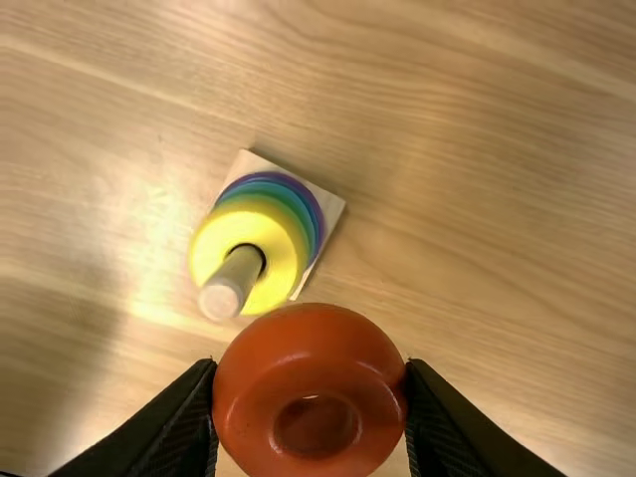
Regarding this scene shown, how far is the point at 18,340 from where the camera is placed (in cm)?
30.4

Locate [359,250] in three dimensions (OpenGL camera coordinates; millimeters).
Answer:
(32, -9, -302)

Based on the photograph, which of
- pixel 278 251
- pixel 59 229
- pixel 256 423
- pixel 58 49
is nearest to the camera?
pixel 256 423

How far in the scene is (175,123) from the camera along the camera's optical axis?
0.280m

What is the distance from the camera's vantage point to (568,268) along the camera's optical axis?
312mm

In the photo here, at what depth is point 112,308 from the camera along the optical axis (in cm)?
30.3

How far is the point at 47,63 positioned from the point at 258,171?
17.3 centimetres

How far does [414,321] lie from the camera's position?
1.032 feet

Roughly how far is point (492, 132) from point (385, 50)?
0.328ft

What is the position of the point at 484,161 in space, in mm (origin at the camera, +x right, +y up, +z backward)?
(126, 58, -294)

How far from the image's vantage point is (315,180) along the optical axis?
291 mm

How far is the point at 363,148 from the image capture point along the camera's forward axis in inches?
11.36

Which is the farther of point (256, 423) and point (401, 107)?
point (401, 107)

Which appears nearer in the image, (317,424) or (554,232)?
(317,424)

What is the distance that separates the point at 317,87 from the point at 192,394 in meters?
0.245

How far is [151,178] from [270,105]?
0.104 m

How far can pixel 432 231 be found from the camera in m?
0.302
